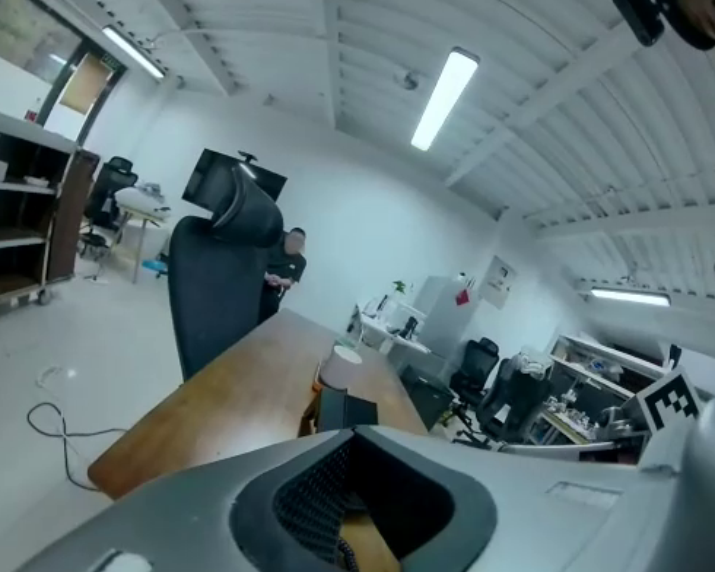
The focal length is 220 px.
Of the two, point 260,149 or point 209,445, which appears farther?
point 260,149

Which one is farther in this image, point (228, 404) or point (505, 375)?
point (505, 375)

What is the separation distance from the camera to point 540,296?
264.8cm

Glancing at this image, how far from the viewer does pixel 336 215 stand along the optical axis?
2507 mm

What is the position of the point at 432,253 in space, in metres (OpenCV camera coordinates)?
(0.910, -0.406, 2.609)

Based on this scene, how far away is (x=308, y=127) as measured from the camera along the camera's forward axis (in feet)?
8.15

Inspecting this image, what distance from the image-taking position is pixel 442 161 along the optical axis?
247.7 centimetres

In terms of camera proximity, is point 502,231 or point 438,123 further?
point 502,231

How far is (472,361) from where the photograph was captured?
2460mm

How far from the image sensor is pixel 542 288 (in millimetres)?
2650

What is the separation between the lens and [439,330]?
2200 millimetres

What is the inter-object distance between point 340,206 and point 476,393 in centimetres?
276.6

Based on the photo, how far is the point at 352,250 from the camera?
2.54 meters

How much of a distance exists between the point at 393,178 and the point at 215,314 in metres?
2.63

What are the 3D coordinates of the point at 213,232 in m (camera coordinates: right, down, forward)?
(-0.285, -0.112, 0.389)

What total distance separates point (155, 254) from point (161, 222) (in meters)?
0.41

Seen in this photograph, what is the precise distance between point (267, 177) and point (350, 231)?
114.8 cm

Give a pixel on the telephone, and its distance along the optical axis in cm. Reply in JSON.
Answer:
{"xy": [346, 410], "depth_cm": 33.4}
